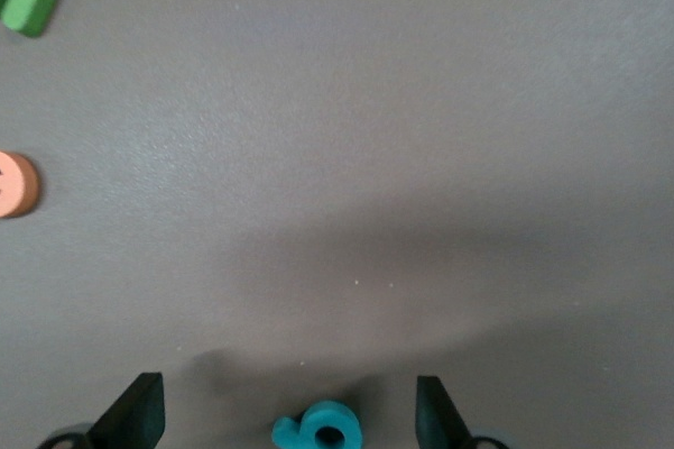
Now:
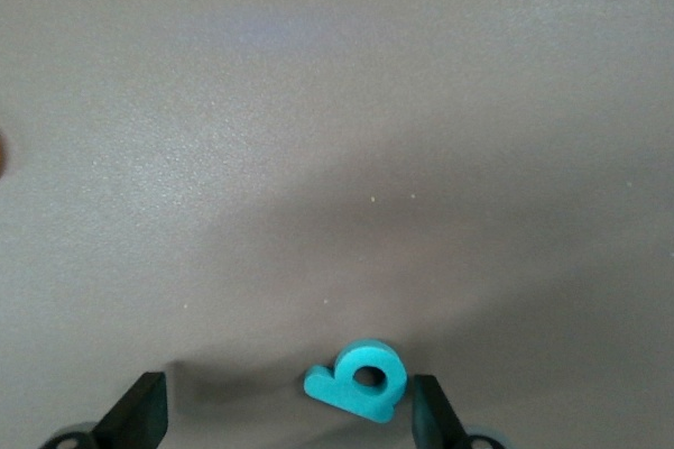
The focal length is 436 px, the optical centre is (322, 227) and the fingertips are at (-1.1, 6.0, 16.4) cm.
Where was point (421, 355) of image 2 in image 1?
[379, 417]
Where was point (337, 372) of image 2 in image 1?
[302, 428]
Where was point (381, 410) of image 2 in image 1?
out of view
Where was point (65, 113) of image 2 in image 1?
[99, 149]
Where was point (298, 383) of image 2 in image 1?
[267, 431]
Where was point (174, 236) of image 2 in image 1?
[184, 259]
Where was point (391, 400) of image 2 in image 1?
out of view
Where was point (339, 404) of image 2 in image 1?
out of view
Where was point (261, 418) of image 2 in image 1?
out of view
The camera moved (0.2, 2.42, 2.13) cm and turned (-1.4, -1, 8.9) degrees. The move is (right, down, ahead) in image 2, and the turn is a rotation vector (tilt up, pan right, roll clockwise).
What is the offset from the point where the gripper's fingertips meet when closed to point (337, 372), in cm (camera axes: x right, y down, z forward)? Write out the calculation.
Match in image 1: (302, 428)
Lens distortion: small
Corrected for the turn = (302, 428) rotated by (1.4, 1, -8.9) degrees = (340, 415)
Parallax in y = 415 - 372 = 43 px
Pixels from centre = 415 - 227 = 188 px
Depth = (focal length × move down - pixels from centre × move ahead) / parallax = (436 × 2.42 - 188 × 2.13) / 43 = (1055.12 - 400.44) / 43 = 654.68 / 43 = 15.2 cm
Right of the camera = (x - centre x) × depth / focal length = (337 - 322) × 15.2 / 436 = 0.5 cm
Down from the camera = (y - centre y) × depth / focal length = (372 - 227) × 15.2 / 436 = 5.1 cm
From the fingertips = (right, down, depth) - fingertips = (0.5, 5.1, 15.2) - (-1.1, 6.0, 16.4) = (1.6, -0.9, -1.2) cm
Between the fingers? yes
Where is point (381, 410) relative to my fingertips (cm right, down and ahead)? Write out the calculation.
Match in image 1: out of view, so can't triangulate
Depth by eye ≈ 14.5 cm
Right of the camera = (x - centre x) × depth / focal length = (381 - 322) × 14.5 / 436 = 2.0 cm
Down from the camera = (y - centre y) × depth / focal length = (410 - 227) × 14.5 / 436 = 6.1 cm
From the fingertips = (right, down, depth) - fingertips = (2.0, 6.1, 14.5) - (-1.1, 6.0, 16.4) = (3.1, 0.1, -1.9) cm
Between the fingers? maybe
